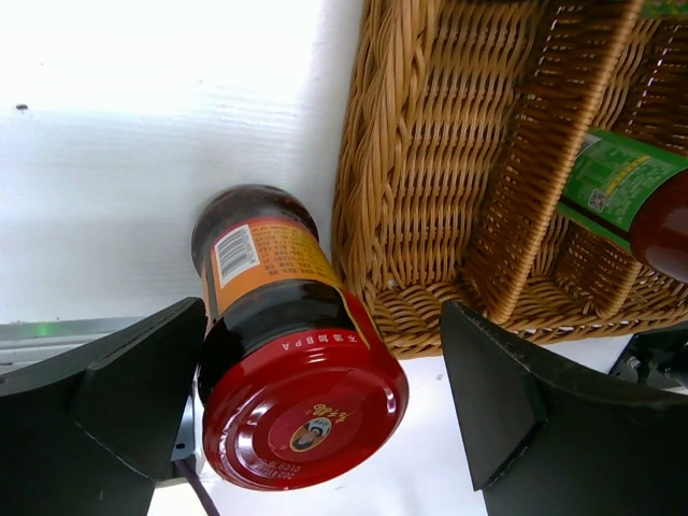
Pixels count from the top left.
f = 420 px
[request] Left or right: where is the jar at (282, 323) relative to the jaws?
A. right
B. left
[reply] B
